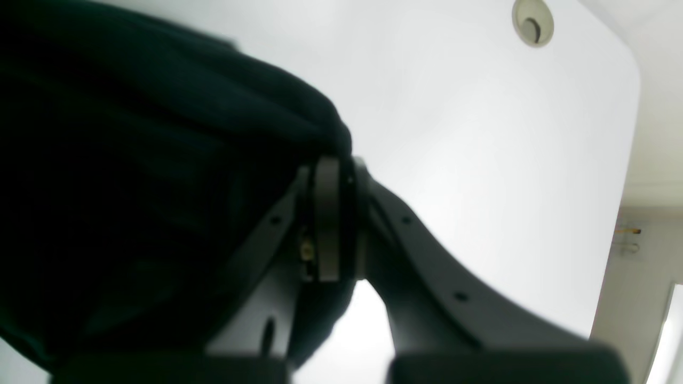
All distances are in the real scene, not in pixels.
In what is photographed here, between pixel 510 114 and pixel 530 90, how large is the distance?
0.048m

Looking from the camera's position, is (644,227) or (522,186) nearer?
(522,186)

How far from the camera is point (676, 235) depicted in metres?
1.289

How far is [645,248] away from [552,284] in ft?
4.995

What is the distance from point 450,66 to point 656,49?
0.419 meters

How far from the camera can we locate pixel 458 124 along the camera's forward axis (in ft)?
1.098

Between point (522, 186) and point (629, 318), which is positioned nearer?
point (522, 186)

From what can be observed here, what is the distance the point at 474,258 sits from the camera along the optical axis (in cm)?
33.9

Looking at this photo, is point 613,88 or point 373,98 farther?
point 613,88

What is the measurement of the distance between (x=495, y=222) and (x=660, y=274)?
5.396ft

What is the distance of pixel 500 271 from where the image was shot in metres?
0.351

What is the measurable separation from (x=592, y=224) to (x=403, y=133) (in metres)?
0.321

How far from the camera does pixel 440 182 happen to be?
1.069ft

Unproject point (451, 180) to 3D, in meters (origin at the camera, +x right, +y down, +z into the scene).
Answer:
(0.124, -0.013, 0.331)

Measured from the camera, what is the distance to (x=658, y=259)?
1.329 metres

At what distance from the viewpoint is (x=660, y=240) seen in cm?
132.4

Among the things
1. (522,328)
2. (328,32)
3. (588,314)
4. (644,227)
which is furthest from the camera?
(644,227)

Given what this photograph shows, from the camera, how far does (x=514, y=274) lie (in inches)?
14.08

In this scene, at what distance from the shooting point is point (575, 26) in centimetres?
40.2

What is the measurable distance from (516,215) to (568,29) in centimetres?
27.3

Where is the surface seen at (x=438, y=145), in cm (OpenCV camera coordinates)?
(10.7, -5.2, 32.6)

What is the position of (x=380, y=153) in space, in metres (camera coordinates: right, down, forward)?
(0.039, -0.040, 0.300)

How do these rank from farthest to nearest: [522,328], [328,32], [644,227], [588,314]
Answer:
[644,227], [588,314], [328,32], [522,328]
